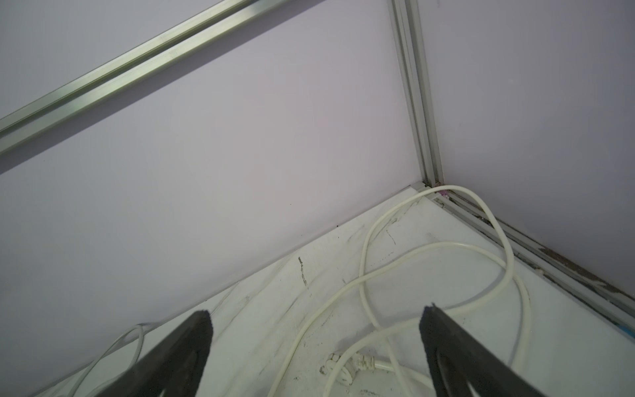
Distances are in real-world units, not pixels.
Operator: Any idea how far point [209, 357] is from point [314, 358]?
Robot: 19.0 centimeters.
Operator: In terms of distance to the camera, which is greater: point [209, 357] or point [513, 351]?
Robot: Point [209, 357].
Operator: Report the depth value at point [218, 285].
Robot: 50.5 centimeters.
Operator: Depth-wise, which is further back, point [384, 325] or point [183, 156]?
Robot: Point [183, 156].
